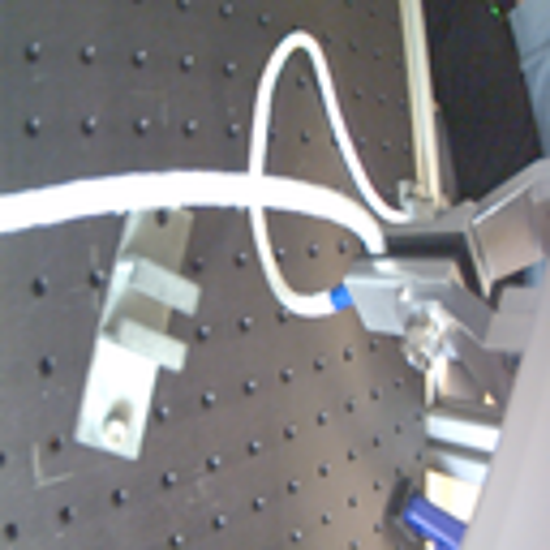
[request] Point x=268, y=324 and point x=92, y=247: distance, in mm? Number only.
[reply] 103
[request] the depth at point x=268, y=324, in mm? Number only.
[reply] 255
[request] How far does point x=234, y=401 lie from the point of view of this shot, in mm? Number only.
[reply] 241
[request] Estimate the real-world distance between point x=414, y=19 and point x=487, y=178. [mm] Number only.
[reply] 497
